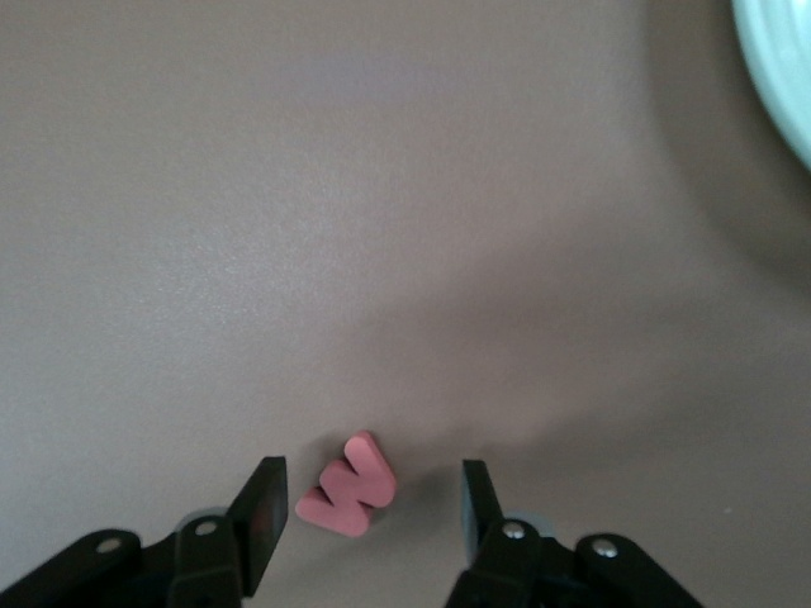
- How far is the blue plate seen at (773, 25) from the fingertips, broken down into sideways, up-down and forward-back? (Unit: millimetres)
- 112 mm to the right, 140 mm up, 14 mm back
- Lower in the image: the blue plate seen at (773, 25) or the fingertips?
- the fingertips
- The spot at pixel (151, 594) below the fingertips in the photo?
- yes
